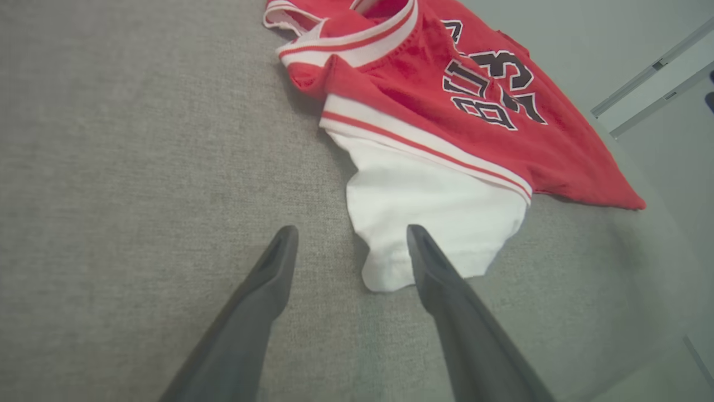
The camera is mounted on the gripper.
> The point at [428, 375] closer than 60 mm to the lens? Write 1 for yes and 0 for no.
0
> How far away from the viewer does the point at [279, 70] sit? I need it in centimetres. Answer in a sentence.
Measured from the camera, the point at [279, 70] is 16.0 cm away.
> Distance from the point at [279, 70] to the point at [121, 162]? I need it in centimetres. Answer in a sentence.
The vector from the point at [121, 162] to the point at [279, 70] has a length of 9.7 cm.
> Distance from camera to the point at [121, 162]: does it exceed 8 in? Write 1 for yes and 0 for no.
0
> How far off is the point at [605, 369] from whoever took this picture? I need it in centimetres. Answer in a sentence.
In this image, the depth of the point at [605, 369] is roughly 17.8 cm.
